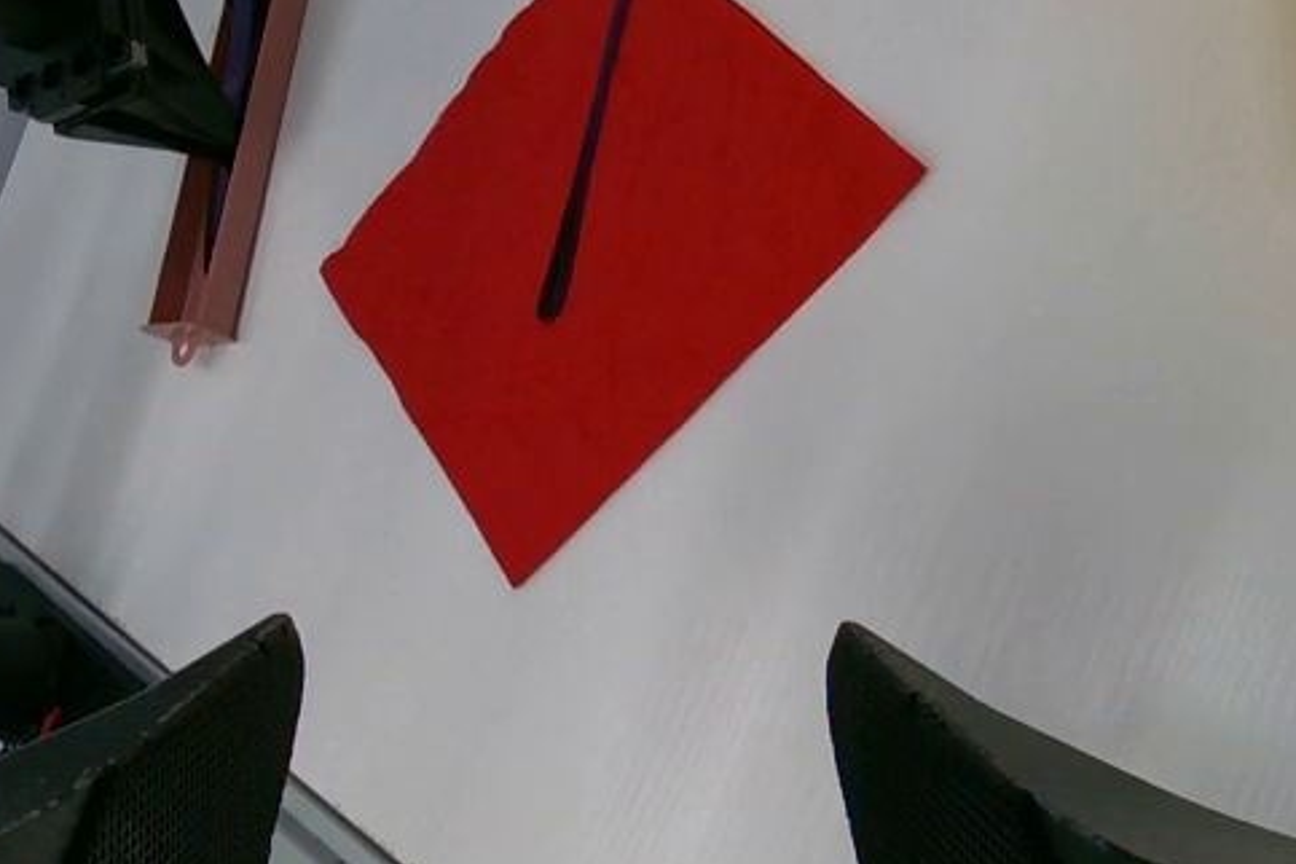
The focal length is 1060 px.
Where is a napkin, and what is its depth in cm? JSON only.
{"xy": [712, 242], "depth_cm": 36.4}
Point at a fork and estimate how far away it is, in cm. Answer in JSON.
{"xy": [597, 108], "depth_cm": 40.6}
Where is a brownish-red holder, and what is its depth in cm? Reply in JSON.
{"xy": [224, 162], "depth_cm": 53.2}
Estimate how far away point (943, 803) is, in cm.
10.3
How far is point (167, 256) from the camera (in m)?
0.53
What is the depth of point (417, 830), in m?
0.40
